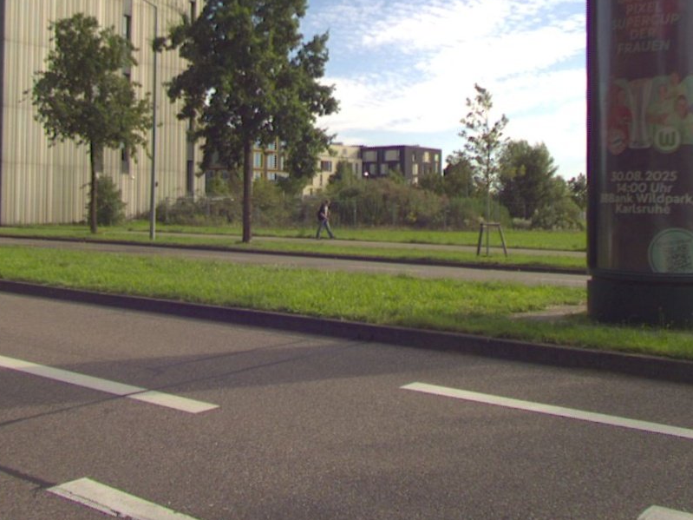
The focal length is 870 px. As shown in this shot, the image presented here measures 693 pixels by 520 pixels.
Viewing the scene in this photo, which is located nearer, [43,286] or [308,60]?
[43,286]

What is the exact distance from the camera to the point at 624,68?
8829mm

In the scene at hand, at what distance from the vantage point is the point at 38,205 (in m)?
57.1

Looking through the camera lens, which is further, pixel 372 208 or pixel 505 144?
pixel 372 208

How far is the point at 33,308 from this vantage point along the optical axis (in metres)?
11.3

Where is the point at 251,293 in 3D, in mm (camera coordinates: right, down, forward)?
(-1171, 391, 10559)

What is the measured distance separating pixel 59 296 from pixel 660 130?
324 inches

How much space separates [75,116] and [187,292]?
27.0 m

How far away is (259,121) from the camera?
29.7 m

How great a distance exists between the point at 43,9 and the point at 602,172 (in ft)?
180

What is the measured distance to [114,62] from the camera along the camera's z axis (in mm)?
35271

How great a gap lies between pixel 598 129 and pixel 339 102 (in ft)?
73.3

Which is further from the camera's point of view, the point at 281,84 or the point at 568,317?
the point at 281,84

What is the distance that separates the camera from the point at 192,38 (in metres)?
30.0

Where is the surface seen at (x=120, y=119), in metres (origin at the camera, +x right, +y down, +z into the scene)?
(-9.61, -5.76, 35.81)

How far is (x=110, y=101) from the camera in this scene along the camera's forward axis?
37884 millimetres

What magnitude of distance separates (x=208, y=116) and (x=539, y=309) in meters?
24.0

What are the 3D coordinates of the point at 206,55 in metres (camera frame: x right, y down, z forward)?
(-5.02, -7.15, 30.35)

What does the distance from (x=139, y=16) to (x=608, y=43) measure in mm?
59077

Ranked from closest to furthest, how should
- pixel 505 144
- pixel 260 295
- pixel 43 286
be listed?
1. pixel 260 295
2. pixel 43 286
3. pixel 505 144

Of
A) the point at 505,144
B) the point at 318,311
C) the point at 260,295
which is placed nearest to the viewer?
the point at 318,311

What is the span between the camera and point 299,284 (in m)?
12.0

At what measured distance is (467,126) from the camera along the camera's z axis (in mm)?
25521
